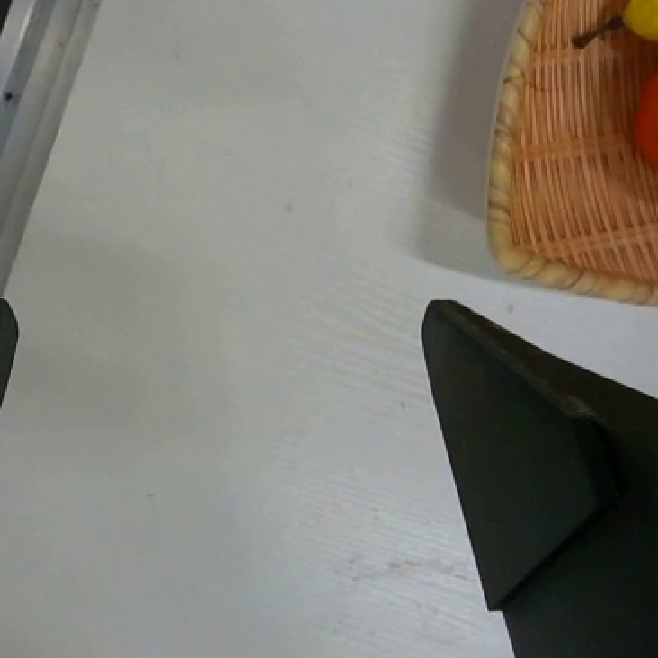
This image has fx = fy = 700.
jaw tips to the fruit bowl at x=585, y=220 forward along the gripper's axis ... 10.0 cm
